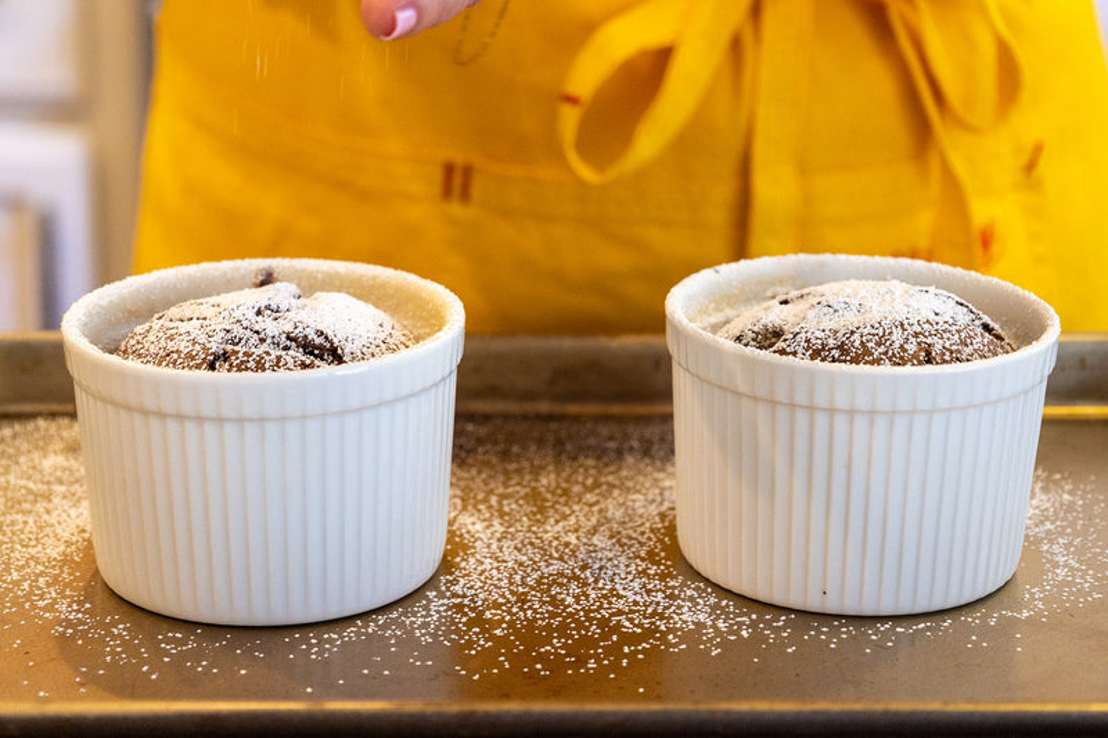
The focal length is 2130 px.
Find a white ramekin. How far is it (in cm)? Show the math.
Pixel: (266, 456)
Endpoints: (86, 459), (449, 450)
Apparent size = √((449 − 86)² + (459 − 450)²) = 363 px
True size ≈ 8.3 cm
Depth = focal length × true size / apparent size = 2130 × 8.3 / 363 = 48.7 cm
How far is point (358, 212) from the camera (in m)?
0.639
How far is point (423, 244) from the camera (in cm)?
63.8
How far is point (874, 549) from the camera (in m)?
0.494
